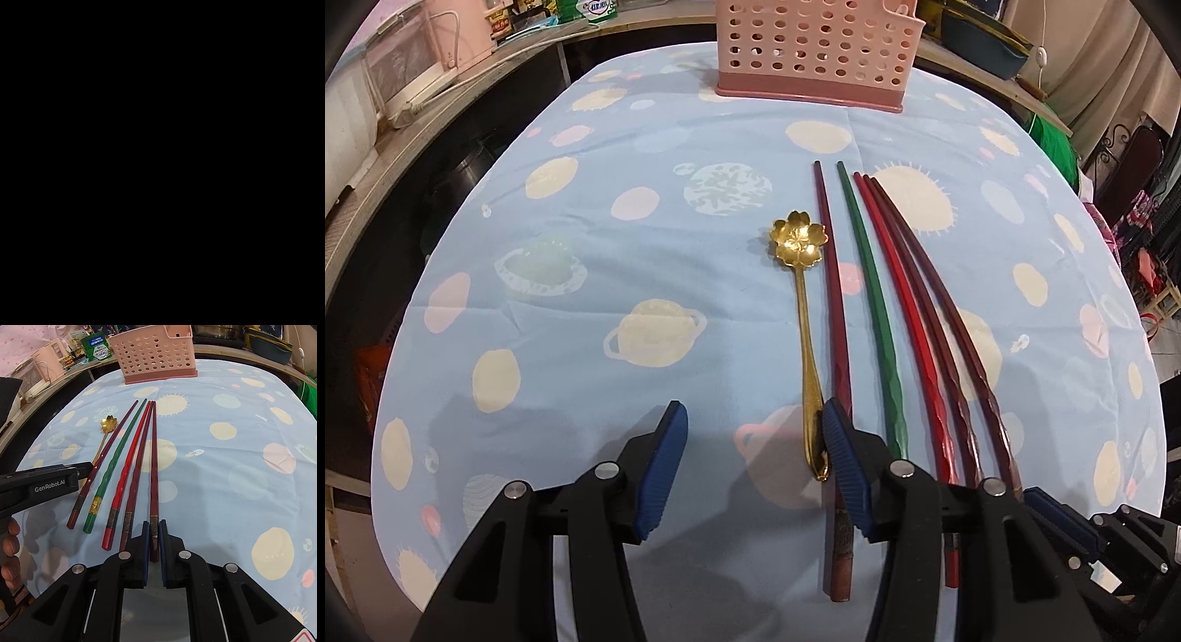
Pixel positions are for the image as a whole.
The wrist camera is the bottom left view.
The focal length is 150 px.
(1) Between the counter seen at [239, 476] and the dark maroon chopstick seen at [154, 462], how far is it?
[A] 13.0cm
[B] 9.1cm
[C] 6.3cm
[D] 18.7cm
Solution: B
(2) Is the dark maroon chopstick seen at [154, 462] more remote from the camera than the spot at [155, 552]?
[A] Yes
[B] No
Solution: A
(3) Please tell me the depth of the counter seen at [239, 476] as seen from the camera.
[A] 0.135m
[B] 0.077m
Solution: A
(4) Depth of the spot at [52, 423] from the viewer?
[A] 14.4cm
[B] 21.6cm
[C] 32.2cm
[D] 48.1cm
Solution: C
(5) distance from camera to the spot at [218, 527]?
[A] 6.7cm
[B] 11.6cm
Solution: B
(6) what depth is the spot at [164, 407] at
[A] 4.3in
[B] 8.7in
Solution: B
